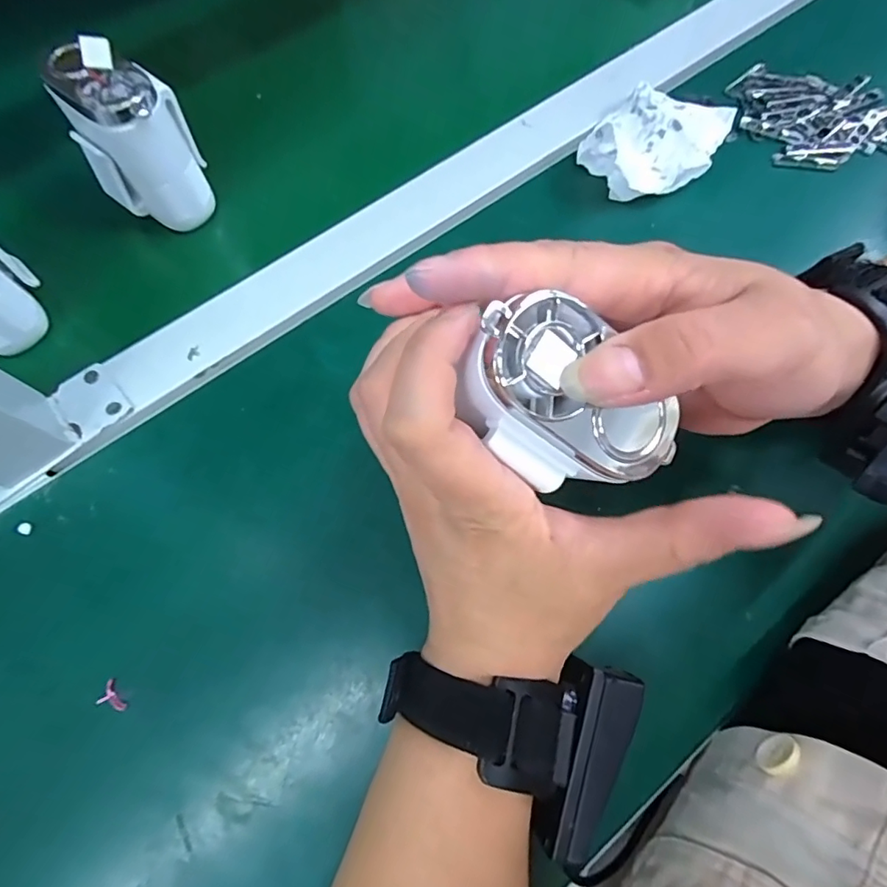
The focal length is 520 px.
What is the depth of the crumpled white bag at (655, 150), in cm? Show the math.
Edges: (615, 201), (717, 107)
Real size ≈ 9.1 cm
Size in the image = sqrt((717 - 615)^2 + (201 - 107)^2) = 139 px
Distance = focal length * real size / size in the image = 520 * 9.1 / 139 = 34.0 cm
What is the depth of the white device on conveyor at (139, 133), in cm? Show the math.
Edges: (77, 35), (197, 227)
Real size ≈ 12.7 cm
Size in the image = sqrt((197 - 77)^2 + (227 - 35)^2) = 226 px
Distance = focal length * real size / size in the image = 520 * 12.7 / 226 = 29.2 cm
